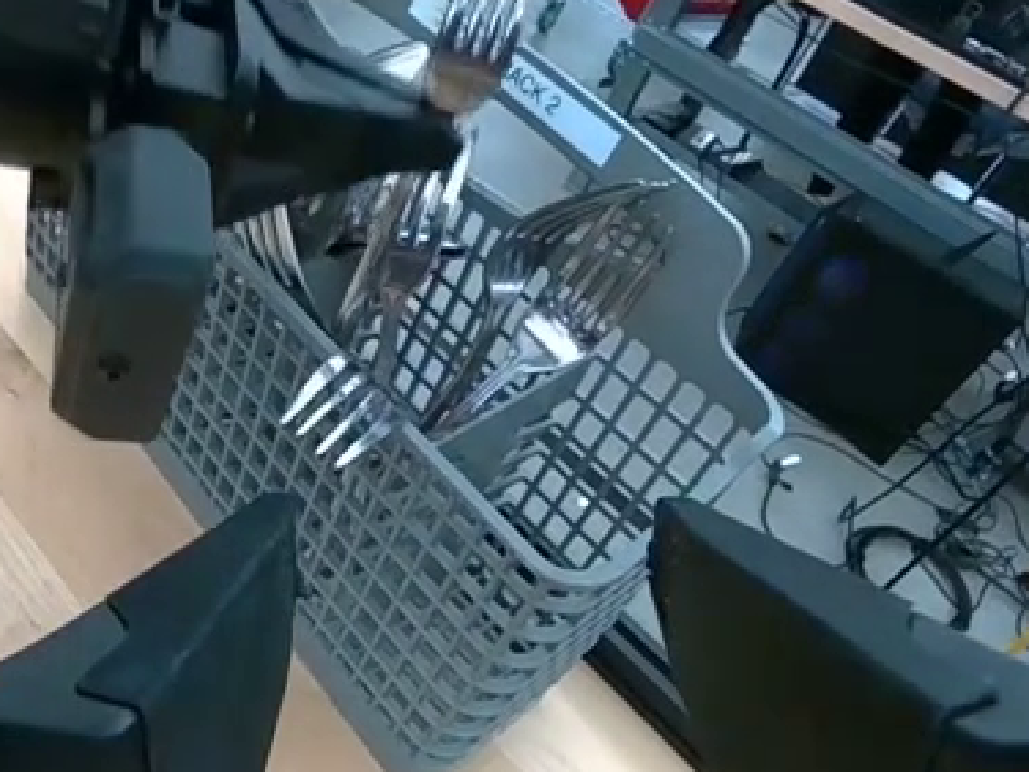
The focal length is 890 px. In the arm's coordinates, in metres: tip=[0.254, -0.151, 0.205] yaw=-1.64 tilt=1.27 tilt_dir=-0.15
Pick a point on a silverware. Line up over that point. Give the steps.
Silverware: pixel (545, 340)
Where the gripper would land: below the picture
Gap right in the picture: about 0.064 m
Gap up in the picture: about 0.169 m
Picture right, in the arm's axes = (cos(yaw), sin(yaw)) = (cos(-1.64), sin(-1.64)) = (-0.069, -0.998)
Picture up, in the arm's axes = (-sin(yaw), cos(yaw)) = (0.998, -0.069)
Move = gap right * picture right + gap up * picture up = 0.064 * (-0.069, -0.998) + 0.169 * (0.998, -0.069) = (0.164, -0.076) m
New position = tip + move = (0.254, -0.151) + (0.164, -0.076) = (0.418, -0.227) m
Distance to move = sqrt(0.164^2 + (-0.076)^2) = 0.181 m
Lined up before moving (within 0.02 m)? 0.181 >= 0.02, so no
